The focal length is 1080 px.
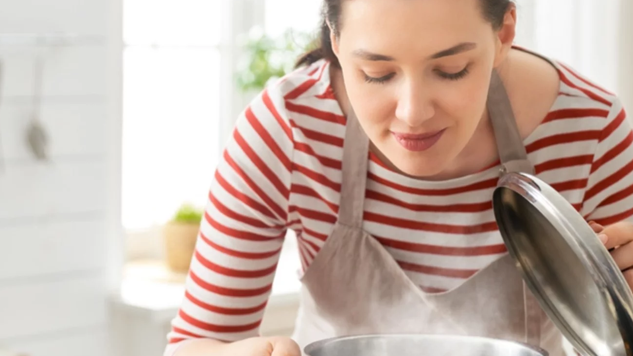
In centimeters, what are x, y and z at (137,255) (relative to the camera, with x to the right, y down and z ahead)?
(-53, 23, 320)

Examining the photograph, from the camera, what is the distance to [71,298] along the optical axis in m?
2.71

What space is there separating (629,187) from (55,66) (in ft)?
5.45

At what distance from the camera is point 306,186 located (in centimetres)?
137

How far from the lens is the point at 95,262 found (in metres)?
2.76

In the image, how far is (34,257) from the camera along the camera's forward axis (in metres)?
2.63

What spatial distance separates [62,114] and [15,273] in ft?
1.31

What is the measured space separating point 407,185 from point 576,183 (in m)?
0.21

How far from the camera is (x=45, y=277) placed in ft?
8.71

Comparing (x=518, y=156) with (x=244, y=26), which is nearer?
(x=518, y=156)

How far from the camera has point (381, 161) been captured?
4.47 ft

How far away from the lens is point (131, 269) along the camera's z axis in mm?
3071

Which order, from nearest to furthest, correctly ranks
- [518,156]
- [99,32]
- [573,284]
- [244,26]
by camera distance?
[573,284]
[518,156]
[99,32]
[244,26]

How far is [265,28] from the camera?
10.7ft

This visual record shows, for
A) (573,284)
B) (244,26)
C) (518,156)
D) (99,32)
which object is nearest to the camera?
(573,284)

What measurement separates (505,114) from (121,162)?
1652 millimetres

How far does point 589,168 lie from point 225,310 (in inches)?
19.0

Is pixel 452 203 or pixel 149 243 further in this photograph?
pixel 149 243

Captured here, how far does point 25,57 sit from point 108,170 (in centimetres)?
37

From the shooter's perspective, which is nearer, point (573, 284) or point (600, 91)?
point (573, 284)

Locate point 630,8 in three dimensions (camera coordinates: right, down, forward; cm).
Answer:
(111, -60, 381)

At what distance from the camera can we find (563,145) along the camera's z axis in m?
1.35

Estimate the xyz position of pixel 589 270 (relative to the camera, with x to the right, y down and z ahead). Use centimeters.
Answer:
(22, 7, 87)
